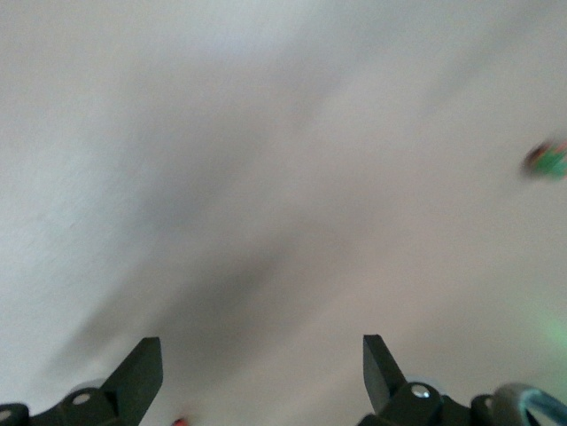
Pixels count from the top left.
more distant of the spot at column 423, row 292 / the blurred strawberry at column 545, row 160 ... spot at column 423, row 292
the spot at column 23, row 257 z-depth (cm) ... 29.5
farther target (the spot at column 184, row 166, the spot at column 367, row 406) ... spot at column 367, row 406
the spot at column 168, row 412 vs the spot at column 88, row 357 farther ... spot at column 168, row 412
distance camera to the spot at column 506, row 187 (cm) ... 32.2
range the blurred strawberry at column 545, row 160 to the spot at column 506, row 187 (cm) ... 3.8
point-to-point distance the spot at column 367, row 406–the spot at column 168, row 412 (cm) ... 25.7
